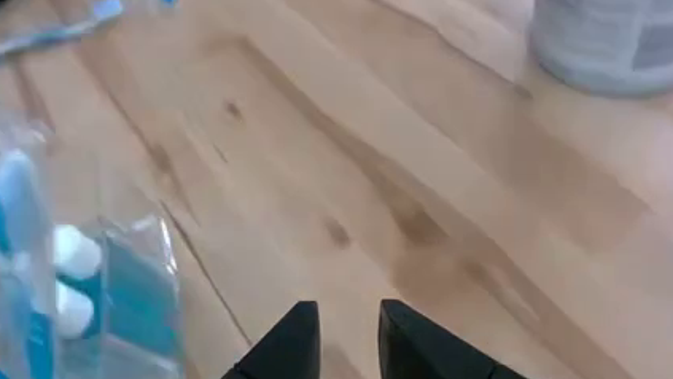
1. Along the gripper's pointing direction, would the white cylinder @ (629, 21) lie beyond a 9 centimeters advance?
yes
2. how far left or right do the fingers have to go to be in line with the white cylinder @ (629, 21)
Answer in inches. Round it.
right 6
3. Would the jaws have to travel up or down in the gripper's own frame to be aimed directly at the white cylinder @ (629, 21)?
up
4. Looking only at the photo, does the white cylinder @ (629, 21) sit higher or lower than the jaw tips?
higher
